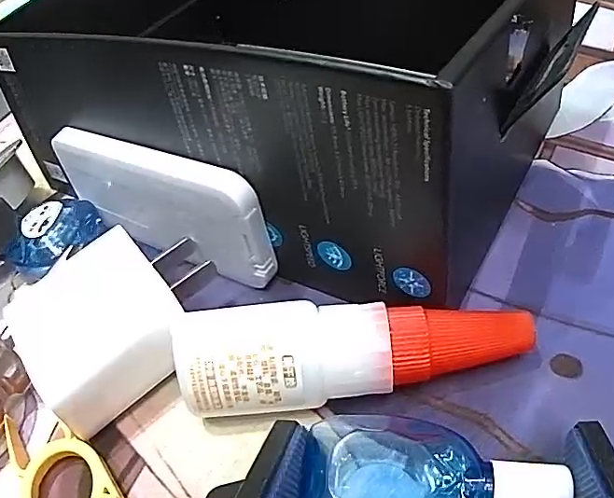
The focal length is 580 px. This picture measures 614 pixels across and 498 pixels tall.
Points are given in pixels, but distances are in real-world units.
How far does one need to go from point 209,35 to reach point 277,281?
158 millimetres

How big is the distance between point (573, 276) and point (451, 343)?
5.0 centimetres

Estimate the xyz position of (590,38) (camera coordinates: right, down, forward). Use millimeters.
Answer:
(134, -108, 244)

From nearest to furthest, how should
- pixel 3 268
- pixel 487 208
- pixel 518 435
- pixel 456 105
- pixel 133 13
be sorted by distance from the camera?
1. pixel 456 105
2. pixel 518 435
3. pixel 487 208
4. pixel 3 268
5. pixel 133 13

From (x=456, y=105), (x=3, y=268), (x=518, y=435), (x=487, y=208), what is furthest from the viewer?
(x=3, y=268)

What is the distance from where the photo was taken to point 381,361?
4.87 inches

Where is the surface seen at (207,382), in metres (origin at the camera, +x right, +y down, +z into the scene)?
(-0.023, 0.030, 0.127)

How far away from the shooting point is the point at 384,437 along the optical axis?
112 millimetres

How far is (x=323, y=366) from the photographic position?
0.124 metres

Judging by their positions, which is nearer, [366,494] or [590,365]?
[366,494]

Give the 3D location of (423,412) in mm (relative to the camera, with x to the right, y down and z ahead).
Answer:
(27, 39, 131)

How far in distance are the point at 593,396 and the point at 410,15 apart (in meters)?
0.160

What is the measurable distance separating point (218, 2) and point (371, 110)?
0.629 feet

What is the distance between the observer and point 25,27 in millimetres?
189

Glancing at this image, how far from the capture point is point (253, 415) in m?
0.139

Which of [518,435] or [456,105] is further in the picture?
[518,435]

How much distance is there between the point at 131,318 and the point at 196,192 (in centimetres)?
3.6

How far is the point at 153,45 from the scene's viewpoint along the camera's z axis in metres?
0.127

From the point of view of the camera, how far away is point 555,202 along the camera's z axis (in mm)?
170

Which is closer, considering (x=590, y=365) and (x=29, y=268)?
(x=590, y=365)

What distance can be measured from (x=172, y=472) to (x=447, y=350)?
74mm

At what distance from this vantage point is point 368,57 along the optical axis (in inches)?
9.35

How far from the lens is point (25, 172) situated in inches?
7.87
